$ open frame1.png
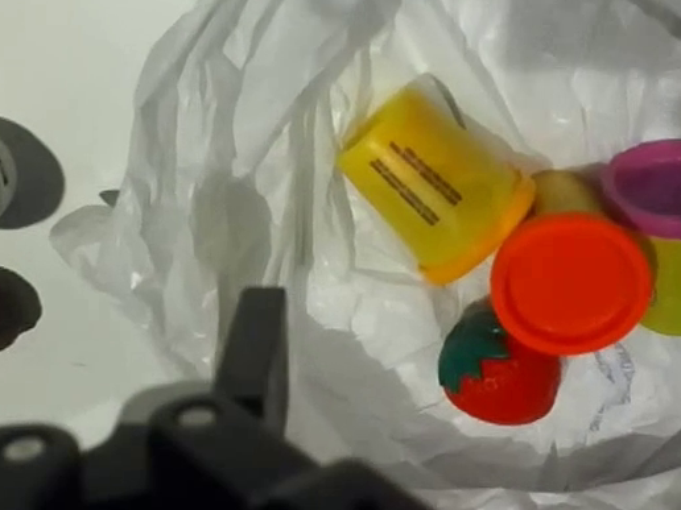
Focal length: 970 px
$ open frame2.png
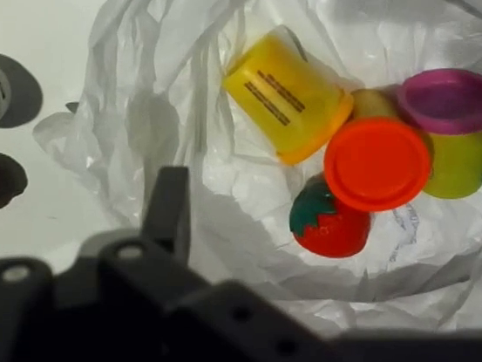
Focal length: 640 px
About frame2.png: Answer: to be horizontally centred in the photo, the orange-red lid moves left.
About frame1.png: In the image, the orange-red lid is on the right.
